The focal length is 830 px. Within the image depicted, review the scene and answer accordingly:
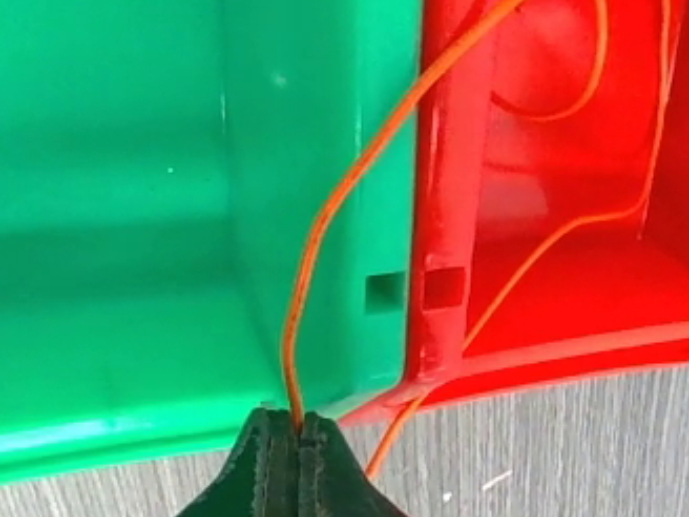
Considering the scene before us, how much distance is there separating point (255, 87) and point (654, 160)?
4.89 inches

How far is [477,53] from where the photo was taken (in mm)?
120

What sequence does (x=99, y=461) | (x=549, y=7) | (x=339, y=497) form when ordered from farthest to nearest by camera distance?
(x=549, y=7)
(x=99, y=461)
(x=339, y=497)

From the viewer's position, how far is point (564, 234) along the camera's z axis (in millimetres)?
232

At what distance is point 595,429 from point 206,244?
14.8 centimetres

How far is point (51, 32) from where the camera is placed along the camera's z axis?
17.1 centimetres

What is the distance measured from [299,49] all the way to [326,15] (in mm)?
15

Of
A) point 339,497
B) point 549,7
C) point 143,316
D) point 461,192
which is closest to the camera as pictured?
point 339,497

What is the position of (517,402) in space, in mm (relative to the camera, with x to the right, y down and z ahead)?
(53, 45, 253)

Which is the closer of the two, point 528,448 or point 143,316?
point 143,316

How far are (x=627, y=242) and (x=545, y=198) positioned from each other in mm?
30

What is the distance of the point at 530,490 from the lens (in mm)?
269

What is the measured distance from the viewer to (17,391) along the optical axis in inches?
6.32

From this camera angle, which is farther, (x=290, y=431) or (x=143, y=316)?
(x=143, y=316)

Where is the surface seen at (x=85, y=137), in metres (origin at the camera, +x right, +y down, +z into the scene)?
(-0.056, -0.026, 0.180)

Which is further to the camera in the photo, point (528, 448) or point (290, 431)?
point (528, 448)

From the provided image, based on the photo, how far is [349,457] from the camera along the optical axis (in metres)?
0.120

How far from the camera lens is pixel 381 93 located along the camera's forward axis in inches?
4.65

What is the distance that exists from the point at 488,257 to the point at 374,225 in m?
0.103

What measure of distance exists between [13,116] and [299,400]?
0.286 feet

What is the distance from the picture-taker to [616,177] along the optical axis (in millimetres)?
232

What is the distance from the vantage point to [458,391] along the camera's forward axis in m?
0.191

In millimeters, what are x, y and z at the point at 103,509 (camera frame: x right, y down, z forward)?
(-65, 68, 214)
